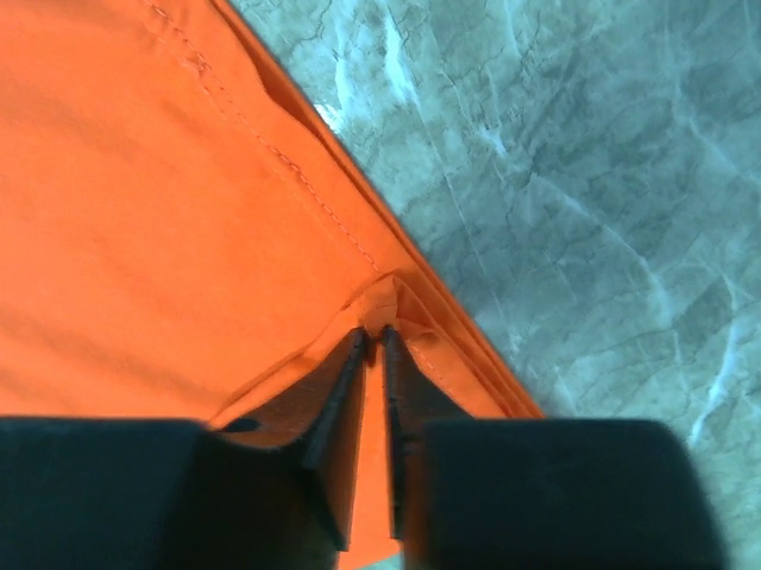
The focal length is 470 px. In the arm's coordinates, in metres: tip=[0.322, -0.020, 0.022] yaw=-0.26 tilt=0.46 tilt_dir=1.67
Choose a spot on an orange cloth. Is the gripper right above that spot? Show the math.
Orange cloth: pixel (196, 240)
Going straight down, the gripper lands at: (373, 340)
Error right in the image: about -0.061 m
Error up in the image: about 0.028 m
Image right, in the arm's axes = (cos(yaw), sin(yaw)) = (cos(-0.26), sin(-0.26)) = (0.966, -0.257)
Image up, in the arm's axes = (-sin(yaw), cos(yaw)) = (0.257, 0.966)
Move = error right * image right + error up * image up = -0.061 * (0.966, -0.257) + 0.028 * (0.257, 0.966) = (-0.052, 0.043) m
Goal = tip + move = (0.322, -0.020) + (-0.052, 0.043) = (0.270, 0.023) m
Length of the move = sqrt((-0.052)^2 + 0.043^2) = 0.067 m
Lined up (within 0.02 m)? 0.067 >= 0.02, so no
